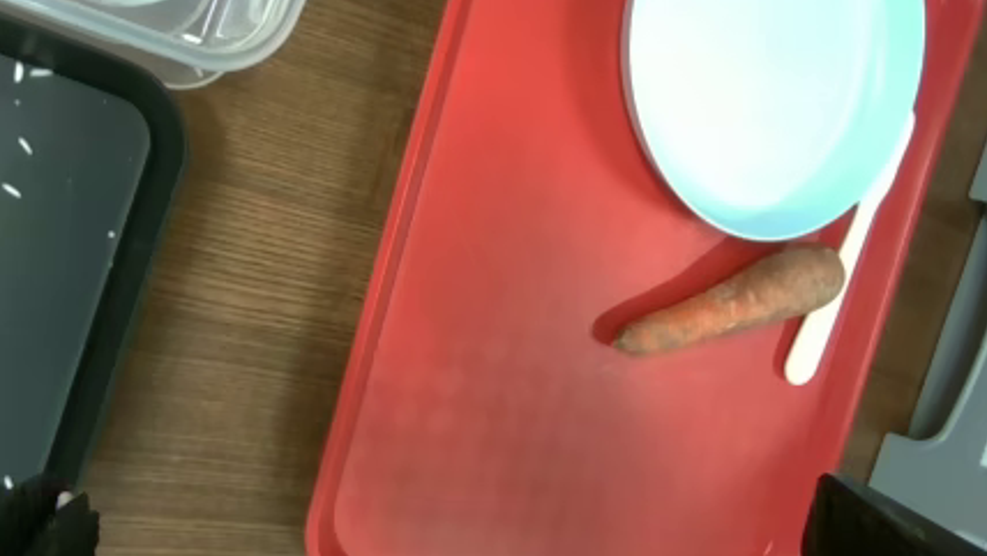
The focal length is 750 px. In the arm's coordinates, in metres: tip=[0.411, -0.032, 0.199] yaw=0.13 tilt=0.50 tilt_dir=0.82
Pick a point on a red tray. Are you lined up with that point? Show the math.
Red tray: at (568, 481)
Where the gripper would land: (236, 263)
Error right in the image ≈ 0.151 m
Error up in the image ≈ -0.116 m
Image right, in the arm's axes = (cos(yaw), sin(yaw)) = (cos(0.13), sin(0.13)) = (0.992, 0.130)
Image up, in the arm's axes = (-sin(yaw), cos(yaw)) = (-0.130, 0.992)
Move = error right * image right + error up * image up = 0.151 * (0.992, 0.130) + (-0.116) * (-0.130, 0.992) = (0.165, -0.095) m
Target = tip + move = (0.411, -0.032) + (0.165, -0.095) = (0.576, -0.127) m
Distance to move = sqrt(0.165^2 + (-0.095)^2) = 0.190 m
Lined up (within 0.02 m)? 0.190 >= 0.02, so no
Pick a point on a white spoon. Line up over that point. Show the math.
White spoon: at (808, 349)
Where the gripper would land: (236, 263)
Error right in the image ≈ 0.295 m
Error up in the image ≈ -0.064 m
Image right, in the arm's axes = (cos(yaw), sin(yaw)) = (cos(0.13), sin(0.13)) = (0.992, 0.130)
Image up, in the arm's axes = (-sin(yaw), cos(yaw)) = (-0.130, 0.992)
Move = error right * image right + error up * image up = 0.295 * (0.992, 0.130) + (-0.064) * (-0.130, 0.992) = (0.301, -0.025) m
Target = tip + move = (0.411, -0.032) + (0.301, -0.025) = (0.712, -0.057) m
Distance to move = sqrt(0.301^2 + (-0.025)^2) = 0.302 m
Lined up already (within 0.02 m)? 0.302 >= 0.02, so no
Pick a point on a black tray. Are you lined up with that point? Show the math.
Black tray: at (56, 257)
Where the gripper would land: (236, 263)
Error right in the image ≈ -0.062 m
Error up in the image ≈ 0.006 m
Image right, in the arm's axes = (cos(yaw), sin(yaw)) = (cos(0.13), sin(0.13)) = (0.992, 0.130)
Image up, in the arm's axes = (-sin(yaw), cos(yaw)) = (-0.130, 0.992)
Move = error right * image right + error up * image up = -0.062 * (0.992, 0.130) + 0.006 * (-0.130, 0.992) = (-0.062, -0.002) m
Target = tip + move = (0.411, -0.032) + (-0.062, -0.002) = (0.349, -0.034) m
Distance to move = sqrt((-0.062)^2 + (-0.002)^2) = 0.062 m
Lined up (within 0.02 m)? 0.062 >= 0.02, so no
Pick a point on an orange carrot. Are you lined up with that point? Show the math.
Orange carrot: at (794, 280)
Where the gripper would land: (236, 263)
Error right in the image ≈ 0.254 m
Error up in the image ≈ -0.019 m
Image right, in the arm's axes = (cos(yaw), sin(yaw)) = (cos(0.13), sin(0.13)) = (0.992, 0.130)
Image up, in the arm's axes = (-sin(yaw), cos(yaw)) = (-0.130, 0.992)
Move = error right * image right + error up * image up = 0.254 * (0.992, 0.130) + (-0.019) * (-0.130, 0.992) = (0.254, 0.014) m
Target = tip + move = (0.411, -0.032) + (0.254, 0.014) = (0.665, -0.018) m
Distance to move = sqrt(0.254^2 + 0.014^2) = 0.254 m
Lined up (within 0.02 m)? 0.254 >= 0.02, so no
